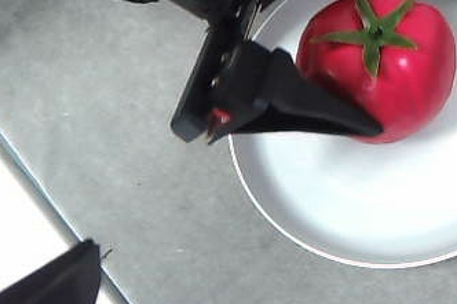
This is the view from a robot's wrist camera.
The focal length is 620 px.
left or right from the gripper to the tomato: Right.
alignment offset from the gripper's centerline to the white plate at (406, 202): Right: 0.064 m; down: 0.094 m.
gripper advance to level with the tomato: 0.170 m.
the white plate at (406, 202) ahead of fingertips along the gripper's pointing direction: 0.185 m.
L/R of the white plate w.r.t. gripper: Right.
